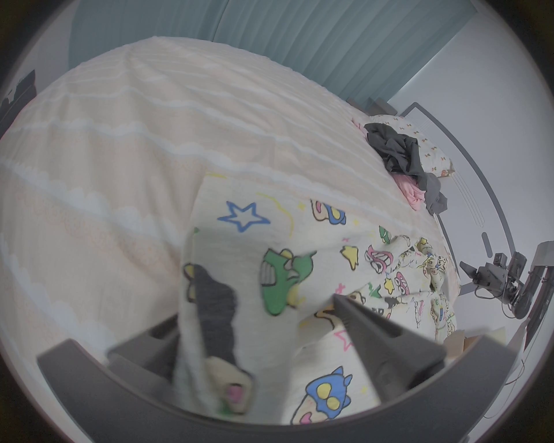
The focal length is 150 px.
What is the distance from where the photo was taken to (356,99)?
116.0 cm

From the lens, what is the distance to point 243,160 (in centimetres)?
13.6

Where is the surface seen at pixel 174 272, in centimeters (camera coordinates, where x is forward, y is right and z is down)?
(7.3, -5.9, 2.9)

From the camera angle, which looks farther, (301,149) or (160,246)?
(301,149)

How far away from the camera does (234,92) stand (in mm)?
200

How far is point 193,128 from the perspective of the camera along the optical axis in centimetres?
12.6

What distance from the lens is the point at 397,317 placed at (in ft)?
0.389

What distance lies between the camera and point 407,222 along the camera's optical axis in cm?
28.6

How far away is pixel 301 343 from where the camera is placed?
0.073m

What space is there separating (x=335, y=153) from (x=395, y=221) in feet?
0.579

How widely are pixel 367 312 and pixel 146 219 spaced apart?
14.6cm

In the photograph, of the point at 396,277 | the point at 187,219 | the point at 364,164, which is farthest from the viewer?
the point at 364,164

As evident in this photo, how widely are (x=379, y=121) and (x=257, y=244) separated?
1335 millimetres

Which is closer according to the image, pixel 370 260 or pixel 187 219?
pixel 187 219

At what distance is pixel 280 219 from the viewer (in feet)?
0.330

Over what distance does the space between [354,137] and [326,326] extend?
19.18 inches

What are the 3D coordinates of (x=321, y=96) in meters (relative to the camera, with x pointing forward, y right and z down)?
(0.516, 0.196, -0.541)

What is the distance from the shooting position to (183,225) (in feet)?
0.284

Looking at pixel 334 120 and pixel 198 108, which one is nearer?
pixel 198 108

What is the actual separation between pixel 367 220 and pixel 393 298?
0.342ft

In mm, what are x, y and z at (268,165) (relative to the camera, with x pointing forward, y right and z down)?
(148, -8, -58)

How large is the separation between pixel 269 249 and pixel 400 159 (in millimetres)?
541

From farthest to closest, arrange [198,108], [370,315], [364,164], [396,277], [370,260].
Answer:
1. [364,164]
2. [396,277]
3. [198,108]
4. [370,260]
5. [370,315]
